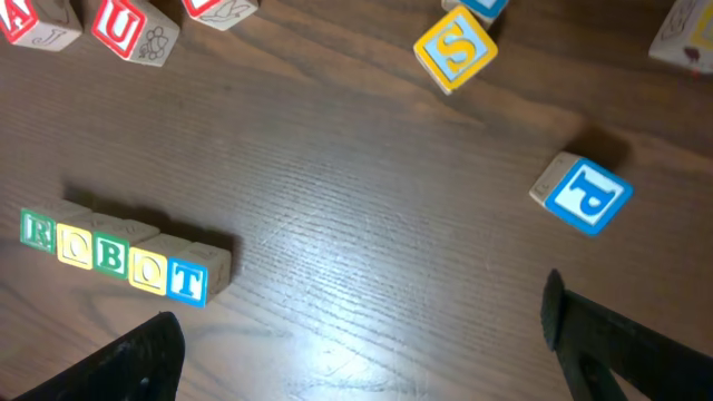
Of the spot at (338, 228) and the spot at (508, 119), the more distant from the viewpoint is the spot at (338, 228).
The camera is separated from the spot at (380, 25) by 21 cm.
The spot at (354, 248) lies at a distance from the spot at (31, 222) of about 23 cm.
The estimated depth of the spot at (31, 222) from the camera is 26 cm.
In this image, the depth of the spot at (354, 248) is roughly 24 cm.
The spot at (25, 109) is at a depth of 27 cm.
